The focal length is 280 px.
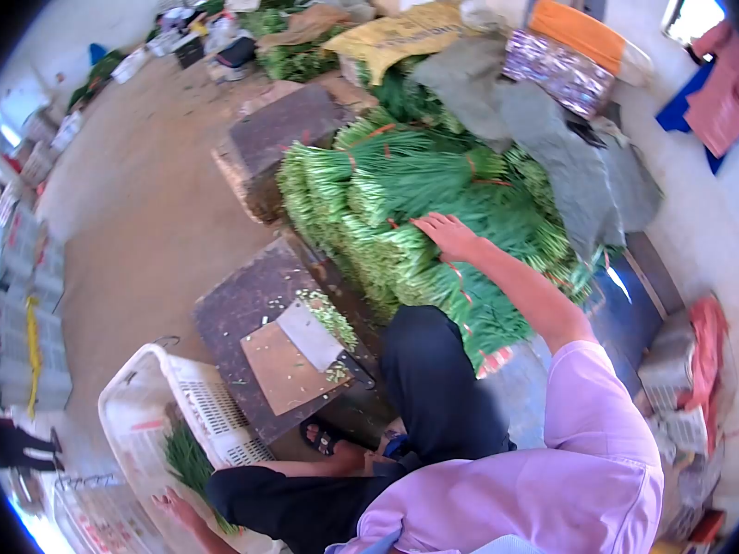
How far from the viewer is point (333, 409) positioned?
0.856 meters

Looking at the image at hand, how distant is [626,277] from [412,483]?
1301mm

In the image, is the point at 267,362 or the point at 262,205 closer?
the point at 267,362

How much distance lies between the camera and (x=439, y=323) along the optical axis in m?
0.468

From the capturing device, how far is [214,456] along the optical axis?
522mm

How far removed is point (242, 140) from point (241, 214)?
317 millimetres

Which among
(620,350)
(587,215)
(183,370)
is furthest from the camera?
(620,350)

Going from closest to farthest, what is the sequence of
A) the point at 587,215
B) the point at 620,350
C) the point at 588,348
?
the point at 588,348, the point at 587,215, the point at 620,350

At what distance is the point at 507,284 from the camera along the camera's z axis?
1.500 feet

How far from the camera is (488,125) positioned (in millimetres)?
694

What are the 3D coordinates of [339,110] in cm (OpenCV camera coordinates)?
(-11.8, -61.5, 91.5)

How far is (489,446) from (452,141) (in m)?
0.897

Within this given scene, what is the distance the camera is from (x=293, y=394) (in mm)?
630

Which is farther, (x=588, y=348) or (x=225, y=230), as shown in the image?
(x=225, y=230)

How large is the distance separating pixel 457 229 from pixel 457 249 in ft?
0.171

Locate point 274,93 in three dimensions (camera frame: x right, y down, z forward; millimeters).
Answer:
(-561, -1056, 1320)

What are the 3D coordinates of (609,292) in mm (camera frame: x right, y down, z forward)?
(1035, 64, 899)

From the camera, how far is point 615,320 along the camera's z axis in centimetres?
86.2

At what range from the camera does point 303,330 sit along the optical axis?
66.9 cm

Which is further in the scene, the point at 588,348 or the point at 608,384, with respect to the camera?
the point at 588,348

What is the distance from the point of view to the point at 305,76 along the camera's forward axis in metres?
1.404

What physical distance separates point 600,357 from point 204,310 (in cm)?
89.8

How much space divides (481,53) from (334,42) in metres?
0.574
